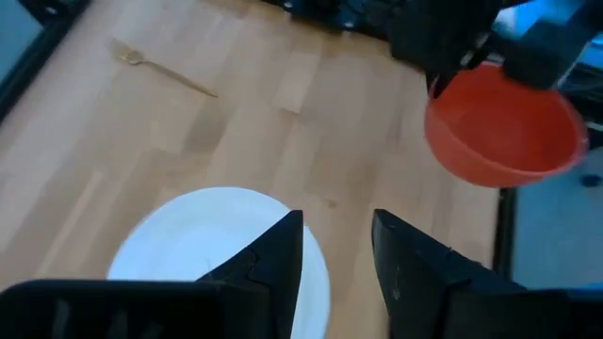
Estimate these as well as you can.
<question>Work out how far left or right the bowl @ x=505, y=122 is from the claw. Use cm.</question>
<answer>Right 21.7 centimetres</answer>
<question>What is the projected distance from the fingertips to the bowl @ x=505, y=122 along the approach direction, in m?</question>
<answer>0.246 metres</answer>
